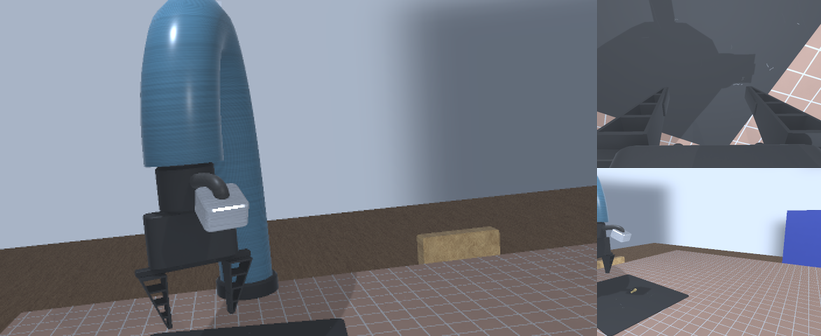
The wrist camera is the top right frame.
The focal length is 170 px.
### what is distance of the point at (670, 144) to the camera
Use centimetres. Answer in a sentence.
That's 23.3 cm.

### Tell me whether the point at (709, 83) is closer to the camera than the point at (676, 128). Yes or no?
yes

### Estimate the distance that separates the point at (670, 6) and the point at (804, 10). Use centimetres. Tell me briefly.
Around 12.5 cm.

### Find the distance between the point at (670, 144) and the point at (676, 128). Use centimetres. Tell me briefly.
3.4 cm

